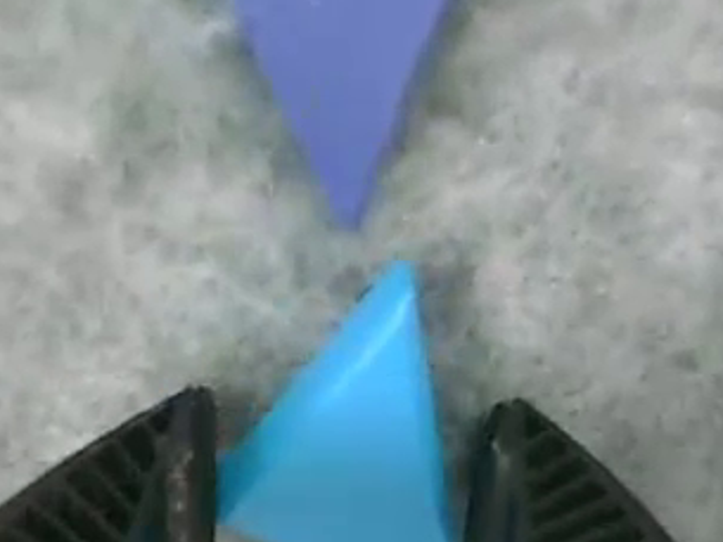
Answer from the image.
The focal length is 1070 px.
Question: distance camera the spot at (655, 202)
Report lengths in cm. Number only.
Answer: 11.0

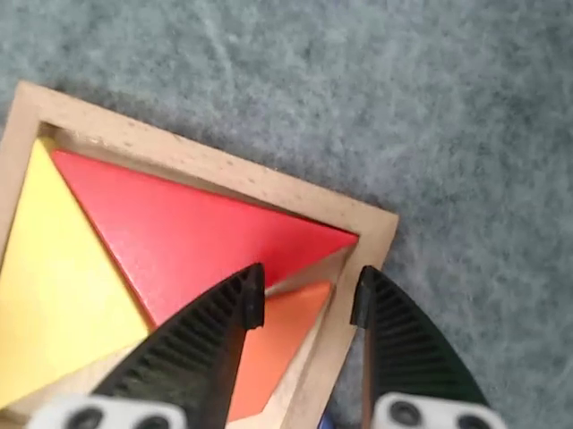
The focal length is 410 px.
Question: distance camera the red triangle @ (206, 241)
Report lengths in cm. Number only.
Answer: 12.8

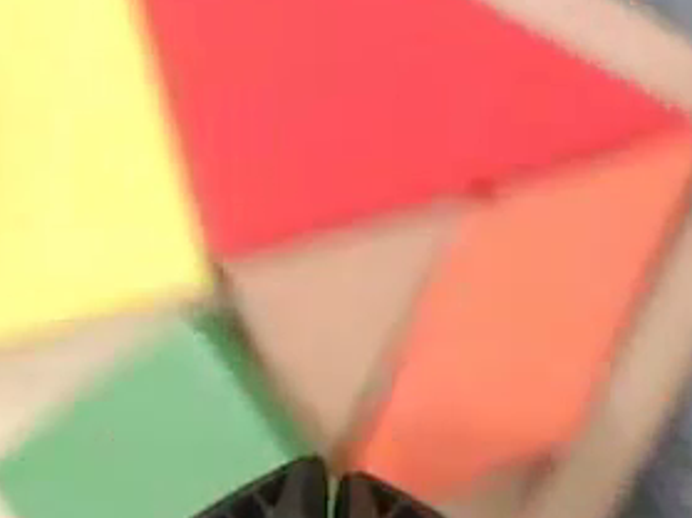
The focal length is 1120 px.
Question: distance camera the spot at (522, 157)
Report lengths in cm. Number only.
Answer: 15.3

